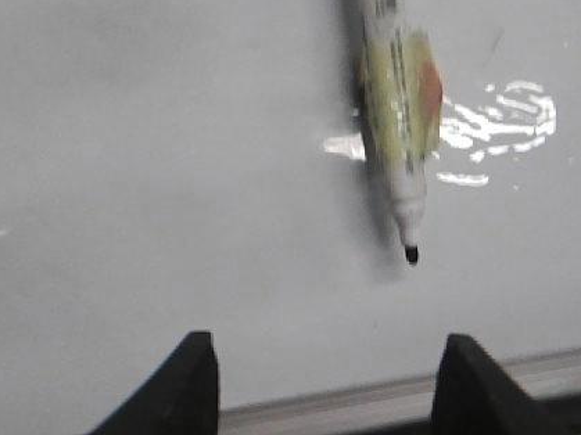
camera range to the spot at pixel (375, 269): 263 mm.
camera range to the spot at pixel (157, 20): 241 mm.
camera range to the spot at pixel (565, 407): 322 mm.
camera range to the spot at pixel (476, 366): 100 mm.
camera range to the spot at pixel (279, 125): 250 mm.
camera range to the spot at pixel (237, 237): 259 mm.
